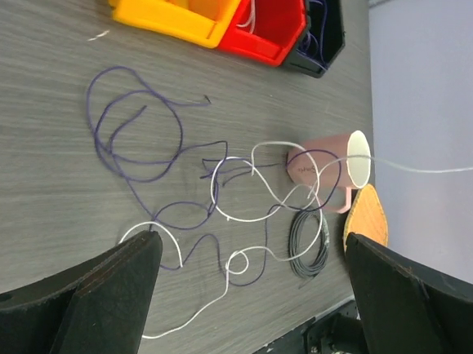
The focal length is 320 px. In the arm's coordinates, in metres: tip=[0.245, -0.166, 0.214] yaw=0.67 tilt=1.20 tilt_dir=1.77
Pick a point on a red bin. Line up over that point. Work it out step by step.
Red bin: at (279, 19)
Spot straight below the gripper: (80, 233)
Error right in the picture ≈ 0.218 m
Error up in the picture ≈ 0.289 m
Picture right, in the arm's axes = (cos(yaw), sin(yaw)) = (cos(0.67), sin(0.67)) = (0.784, 0.621)
Picture up, in the arm's axes = (-sin(yaw), cos(yaw)) = (-0.621, 0.784)
Move = error right × picture right + error up × picture up = 0.218 × (0.784, 0.621) + 0.289 × (-0.621, 0.784) = (-0.009, 0.362) m
Goal = tip + move = (0.245, -0.166) + (-0.009, 0.362) = (0.236, 0.196) m
Length of the move = √((-0.009)² + 0.362²) = 0.362 m
Lined up before moving (within 0.02 m)? 0.362 ≥ 0.02, so no
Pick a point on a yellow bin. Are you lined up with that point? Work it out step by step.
Yellow bin: at (199, 22)
Spot straight below the gripper: (80, 233)
Error right in the picture ≈ 0.084 m
Error up in the picture ≈ 0.218 m
Picture right, in the arm's axes = (cos(yaw), sin(yaw)) = (cos(0.67), sin(0.67)) = (0.784, 0.621)
Picture up, in the arm's axes = (-sin(yaw), cos(yaw)) = (-0.621, 0.784)
Move = error right × picture right + error up × picture up = 0.084 × (0.784, 0.621) + 0.218 × (-0.621, 0.784) = (-0.070, 0.223) m
Goal = tip + move = (0.245, -0.166) + (-0.070, 0.223) = (0.175, 0.057) m
Length of the move = √((-0.070)² + 0.223²) = 0.234 m
Lined up (within 0.02 m)? 0.234 ≥ 0.02, so no
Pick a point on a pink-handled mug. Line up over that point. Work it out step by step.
Pink-handled mug: at (346, 144)
Spot straight below the gripper: (80, 233)
Error right in the picture ≈ 0.287 m
Error up in the picture ≈ 0.118 m
Picture right, in the arm's axes = (cos(yaw), sin(yaw)) = (cos(0.67), sin(0.67)) = (0.784, 0.621)
Picture up, in the arm's axes = (-sin(yaw), cos(yaw)) = (-0.621, 0.784)
Move = error right × picture right + error up × picture up = 0.287 × (0.784, 0.621) + 0.118 × (-0.621, 0.784) = (0.152, 0.271) m
Goal = tip + move = (0.245, -0.166) + (0.152, 0.271) = (0.397, 0.105) m
Length of the move = √(0.152² + 0.271²) = 0.311 m
Lined up before moving (within 0.02 m)? 0.311 ≥ 0.02, so no
